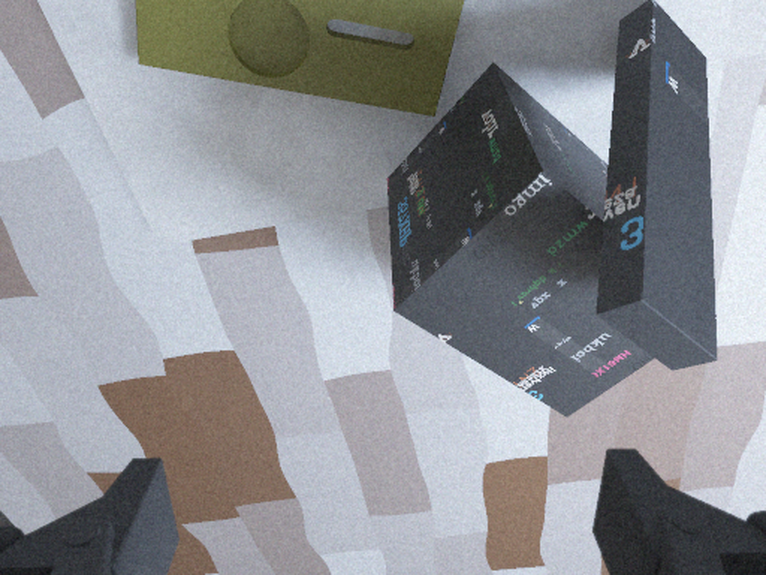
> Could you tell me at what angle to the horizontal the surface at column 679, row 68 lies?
66 degrees
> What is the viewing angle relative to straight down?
38 degrees
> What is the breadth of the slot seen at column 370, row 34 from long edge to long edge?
0.8cm
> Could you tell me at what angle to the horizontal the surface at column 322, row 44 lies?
0 degrees
